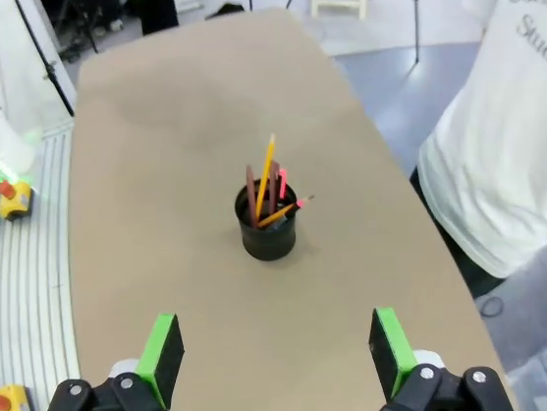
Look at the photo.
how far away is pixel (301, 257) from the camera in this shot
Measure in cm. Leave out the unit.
53.1

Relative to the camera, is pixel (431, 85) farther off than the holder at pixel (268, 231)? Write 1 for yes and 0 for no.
1

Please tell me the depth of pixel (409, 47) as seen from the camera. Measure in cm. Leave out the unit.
239.3

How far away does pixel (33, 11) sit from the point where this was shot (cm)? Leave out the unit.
147.2

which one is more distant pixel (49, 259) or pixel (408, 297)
pixel (49, 259)

